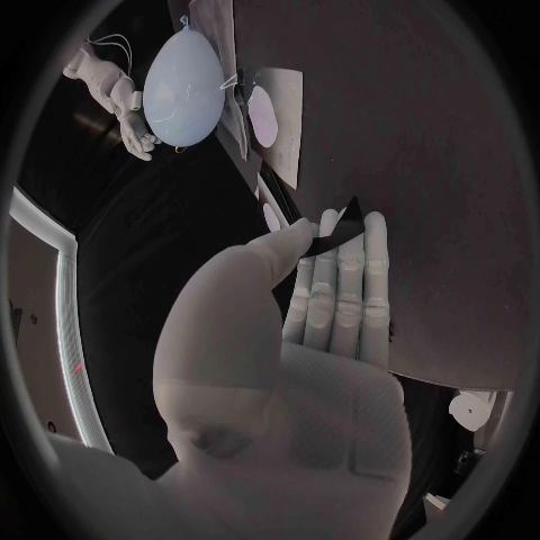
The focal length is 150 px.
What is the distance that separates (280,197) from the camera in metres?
0.283

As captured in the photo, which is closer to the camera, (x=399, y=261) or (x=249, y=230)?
(x=399, y=261)

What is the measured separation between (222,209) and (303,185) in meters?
0.766

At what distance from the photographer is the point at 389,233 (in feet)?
0.402

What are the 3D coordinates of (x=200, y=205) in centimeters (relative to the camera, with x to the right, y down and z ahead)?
(-44.4, -33.0, 87.4)

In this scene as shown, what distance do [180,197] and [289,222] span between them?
928 millimetres

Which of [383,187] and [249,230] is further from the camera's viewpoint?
[249,230]

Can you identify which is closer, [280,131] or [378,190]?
[378,190]

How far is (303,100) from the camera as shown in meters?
0.128

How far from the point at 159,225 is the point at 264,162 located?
92.7 cm

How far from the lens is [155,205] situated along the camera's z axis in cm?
86.5

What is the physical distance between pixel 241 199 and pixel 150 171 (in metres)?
0.854

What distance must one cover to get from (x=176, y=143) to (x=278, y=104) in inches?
9.34

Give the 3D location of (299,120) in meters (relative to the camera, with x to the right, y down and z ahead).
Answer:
(0.035, -0.144, 0.149)

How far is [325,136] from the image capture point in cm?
13.4

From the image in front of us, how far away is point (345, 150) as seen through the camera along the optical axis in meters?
0.122

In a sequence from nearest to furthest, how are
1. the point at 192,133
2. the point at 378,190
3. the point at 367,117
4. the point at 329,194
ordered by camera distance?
the point at 367,117 → the point at 378,190 → the point at 329,194 → the point at 192,133

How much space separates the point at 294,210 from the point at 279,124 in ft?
0.416

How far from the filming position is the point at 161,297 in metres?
0.763

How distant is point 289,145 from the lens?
18.9cm

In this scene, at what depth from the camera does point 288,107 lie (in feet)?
0.489

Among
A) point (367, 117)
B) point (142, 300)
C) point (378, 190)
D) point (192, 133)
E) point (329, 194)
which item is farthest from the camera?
point (142, 300)

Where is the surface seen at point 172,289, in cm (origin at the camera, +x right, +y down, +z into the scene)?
(-57.3, 9.1, 77.8)
